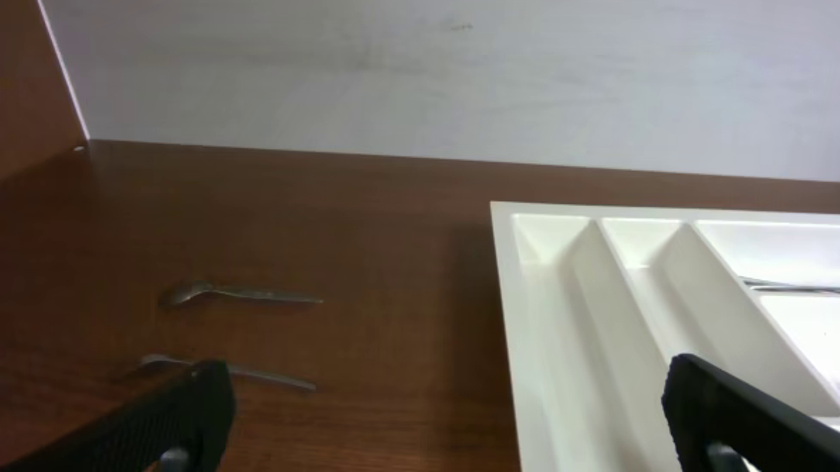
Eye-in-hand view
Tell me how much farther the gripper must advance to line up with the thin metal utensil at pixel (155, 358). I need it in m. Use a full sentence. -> The forward offset of the thin metal utensil at pixel (155, 358) from the gripper's fingertips along the approach axis is 0.166 m.
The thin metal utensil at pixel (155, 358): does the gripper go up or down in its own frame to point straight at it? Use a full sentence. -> For pointing at the thin metal utensil at pixel (155, 358), the required vertical shift in gripper coordinates is down.
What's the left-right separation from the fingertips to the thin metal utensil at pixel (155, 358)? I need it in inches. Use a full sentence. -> The lateral offset of the thin metal utensil at pixel (155, 358) from the gripper fingertips is 8.0 in to the left.
